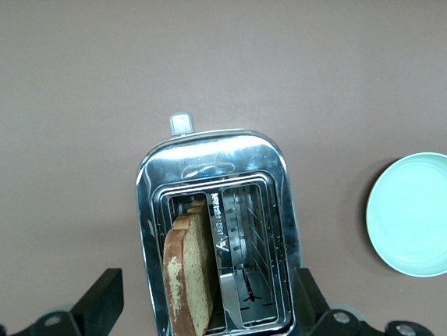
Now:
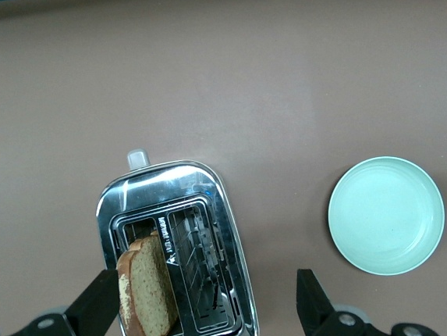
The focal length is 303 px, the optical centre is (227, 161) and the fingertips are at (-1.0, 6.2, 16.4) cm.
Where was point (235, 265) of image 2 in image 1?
[294, 255]
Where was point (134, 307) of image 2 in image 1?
[186, 296]
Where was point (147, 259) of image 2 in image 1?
[193, 241]
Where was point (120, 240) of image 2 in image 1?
[161, 215]
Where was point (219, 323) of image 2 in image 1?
[266, 319]
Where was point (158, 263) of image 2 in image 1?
[200, 246]
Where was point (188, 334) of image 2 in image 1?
[231, 329]
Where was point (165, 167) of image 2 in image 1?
[226, 135]
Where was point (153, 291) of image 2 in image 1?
[198, 278]
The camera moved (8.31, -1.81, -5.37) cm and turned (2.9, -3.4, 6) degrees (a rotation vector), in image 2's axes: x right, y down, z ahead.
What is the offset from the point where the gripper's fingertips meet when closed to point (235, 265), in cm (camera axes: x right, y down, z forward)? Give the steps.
Same point in image 1: (294, 255)
Lens distortion: small
Without the rotation = (294, 255) rotated by (-2.9, 3.4, -6) degrees = (325, 265)
Shift in x = 325 - 235 = 90 px
Pixels from centre = 325 - 227 = 98 px
Depth = (focal length · move right - pixels from centre · move ahead) / shift = (303 · 8.31 - 98 · (-5.37)) / 90 = (2517.93 - (-526.26)) / 90 = 3044.19 / 90 = 33.8 cm
Right of the camera = (x - centre x) · depth / focal length = (235 - 227) · 33.8 / 303 = 0.9 cm
Down from the camera = (y - centre y) · depth / focal length = (265 - 161) · 33.8 / 303 = 11.6 cm
Offset = (right, down, depth) - fingertips = (0.9, 11.6, 33.8) - (-1.0, 6.2, 16.4) = (1.9, 5.4, 17.4) cm
Between the fingers? no
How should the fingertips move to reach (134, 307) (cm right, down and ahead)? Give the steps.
Same point in image 1: (186, 296)
Lens distortion: small
Without the rotation = (186, 296) rotated by (-2.9, 3.4, -6) degrees = (219, 317)
Shift in x = 219 - 134 = 85 px
Pixels from centre = 219 - 227 = -8 px
Depth = (focal length · move right - pixels from centre · move ahead) / shift = (303 · 8.31 - (-8) · (-5.37)) / 85 = (2517.93 - 42.96) / 85 = 2474.97 / 85 = 29.1 cm
Right of the camera ≈ -9.1 cm
Down from the camera ≈ 14.2 cm
Offset = (right, down, depth) - fingertips = (-9.1, 14.2, 29.1) - (-1.0, 6.2, 16.4) = (-8.1, 8.0, 12.7) cm
Between the fingers? no
